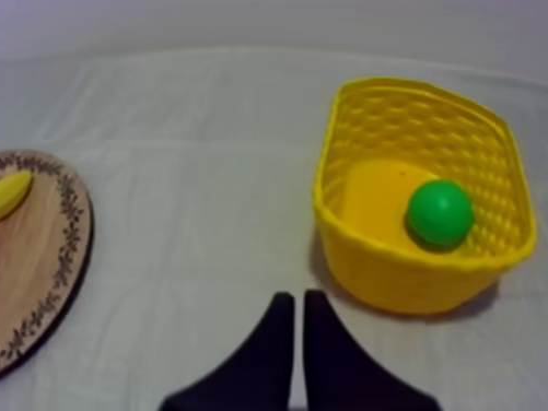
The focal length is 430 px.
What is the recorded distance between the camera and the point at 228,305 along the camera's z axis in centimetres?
34.6

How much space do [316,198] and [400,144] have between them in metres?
0.190

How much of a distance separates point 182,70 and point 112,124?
137 mm

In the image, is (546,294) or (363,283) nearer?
(363,283)

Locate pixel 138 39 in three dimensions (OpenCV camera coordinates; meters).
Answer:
(-0.213, -0.253, 0.598)

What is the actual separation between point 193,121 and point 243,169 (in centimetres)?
10.3

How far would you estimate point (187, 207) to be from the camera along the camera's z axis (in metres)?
0.413

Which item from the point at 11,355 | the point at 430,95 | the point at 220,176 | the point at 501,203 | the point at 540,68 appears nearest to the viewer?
the point at 11,355

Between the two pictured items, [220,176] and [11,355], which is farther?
[220,176]

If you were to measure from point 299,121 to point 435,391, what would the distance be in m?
0.336

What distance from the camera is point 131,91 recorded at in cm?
53.5

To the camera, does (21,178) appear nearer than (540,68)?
Yes

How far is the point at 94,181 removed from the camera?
0.430 m

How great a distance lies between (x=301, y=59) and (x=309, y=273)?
35.0 cm

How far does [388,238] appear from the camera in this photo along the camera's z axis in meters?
0.389

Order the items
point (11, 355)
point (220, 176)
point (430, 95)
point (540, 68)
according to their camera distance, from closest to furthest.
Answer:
point (11, 355), point (430, 95), point (220, 176), point (540, 68)

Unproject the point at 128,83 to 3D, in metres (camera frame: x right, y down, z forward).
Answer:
(-0.203, -0.167, 0.546)

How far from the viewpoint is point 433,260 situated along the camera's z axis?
0.259m

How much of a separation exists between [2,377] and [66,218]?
0.547 feet

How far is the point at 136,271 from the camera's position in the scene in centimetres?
36.3

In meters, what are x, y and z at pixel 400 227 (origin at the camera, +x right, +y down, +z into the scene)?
(0.122, 0.022, 0.397)

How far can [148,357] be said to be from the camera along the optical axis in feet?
1.022

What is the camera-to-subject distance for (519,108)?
54.1 centimetres
